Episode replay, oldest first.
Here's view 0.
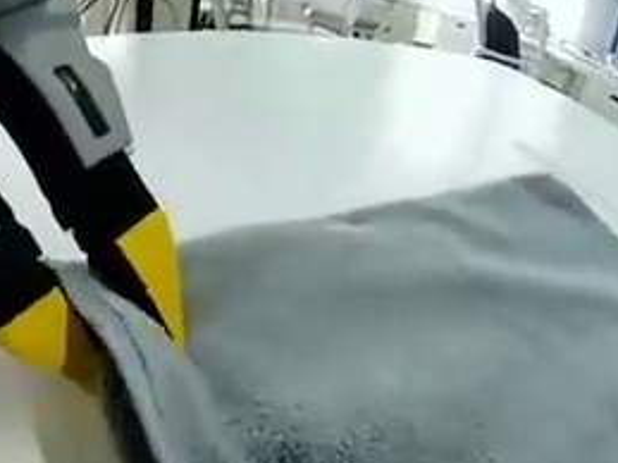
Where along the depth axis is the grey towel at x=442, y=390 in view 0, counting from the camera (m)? ~0.163 m.
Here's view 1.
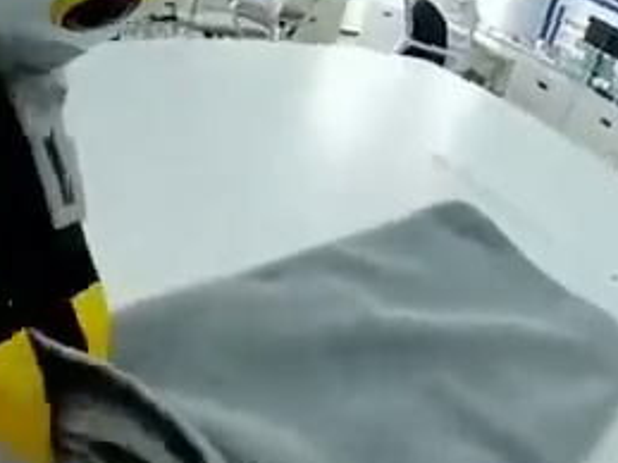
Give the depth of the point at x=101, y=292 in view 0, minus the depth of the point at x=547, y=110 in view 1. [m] -2.389 m.
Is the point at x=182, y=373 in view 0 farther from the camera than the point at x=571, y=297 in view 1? Nope.
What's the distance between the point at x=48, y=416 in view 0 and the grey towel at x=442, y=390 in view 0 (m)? ~0.131 m.
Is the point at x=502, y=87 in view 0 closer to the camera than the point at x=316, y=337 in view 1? Nope.
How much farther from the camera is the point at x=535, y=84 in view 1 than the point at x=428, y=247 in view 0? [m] 2.365 m.
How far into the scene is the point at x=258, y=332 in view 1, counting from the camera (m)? ~0.226 m.
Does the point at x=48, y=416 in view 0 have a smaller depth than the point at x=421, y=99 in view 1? Yep.
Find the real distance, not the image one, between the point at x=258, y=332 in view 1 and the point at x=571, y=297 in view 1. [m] ~0.231 m.
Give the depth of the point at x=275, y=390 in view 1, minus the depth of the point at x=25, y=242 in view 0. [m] 0.077 m.
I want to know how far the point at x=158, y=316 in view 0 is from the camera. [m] ~0.157 m.
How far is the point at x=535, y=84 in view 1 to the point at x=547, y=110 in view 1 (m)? ~0.178 m.
